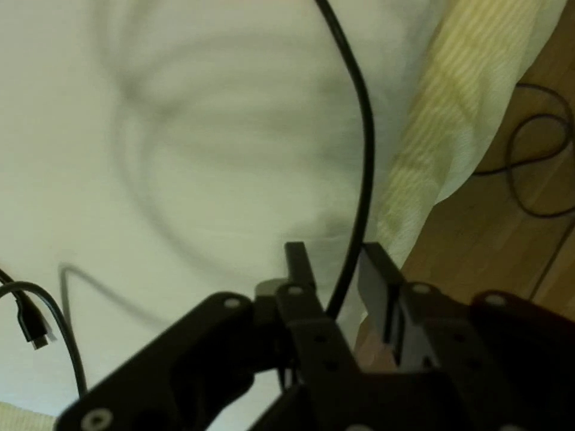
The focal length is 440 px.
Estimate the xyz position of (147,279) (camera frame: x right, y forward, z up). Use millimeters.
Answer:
(-85, 260, -39)

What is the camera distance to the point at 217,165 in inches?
9.01

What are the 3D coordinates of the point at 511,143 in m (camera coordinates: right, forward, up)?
(0.540, 1.107, 0.173)

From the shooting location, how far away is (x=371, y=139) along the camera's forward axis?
220 millimetres

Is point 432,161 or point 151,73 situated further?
point 432,161

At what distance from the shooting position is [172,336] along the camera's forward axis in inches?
4.11

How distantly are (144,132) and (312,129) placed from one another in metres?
0.088

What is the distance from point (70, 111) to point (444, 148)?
11.90 inches

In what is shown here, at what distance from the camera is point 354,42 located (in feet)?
0.696

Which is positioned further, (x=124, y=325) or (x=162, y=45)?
(x=124, y=325)

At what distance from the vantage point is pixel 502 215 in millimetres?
1171

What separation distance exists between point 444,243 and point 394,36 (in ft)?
3.564

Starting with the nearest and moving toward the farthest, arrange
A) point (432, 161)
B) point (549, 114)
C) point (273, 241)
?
point (273, 241) < point (432, 161) < point (549, 114)

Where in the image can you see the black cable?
[368, 137]

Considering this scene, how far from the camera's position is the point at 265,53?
212 millimetres

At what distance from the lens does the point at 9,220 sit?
25.8cm

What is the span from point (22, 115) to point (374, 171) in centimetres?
19.3

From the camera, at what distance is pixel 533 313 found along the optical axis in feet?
0.394
